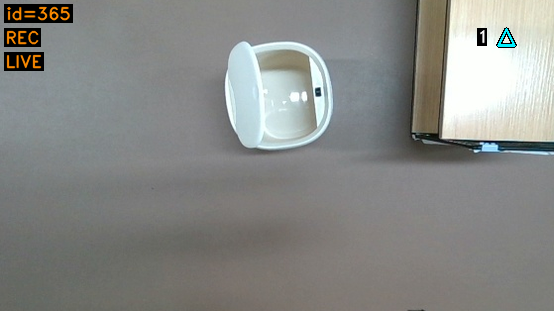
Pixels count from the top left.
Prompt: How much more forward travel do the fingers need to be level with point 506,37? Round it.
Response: 0.31 m.

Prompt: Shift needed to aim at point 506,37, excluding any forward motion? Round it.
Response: Right: 0.22 m, up: 0.18 m.

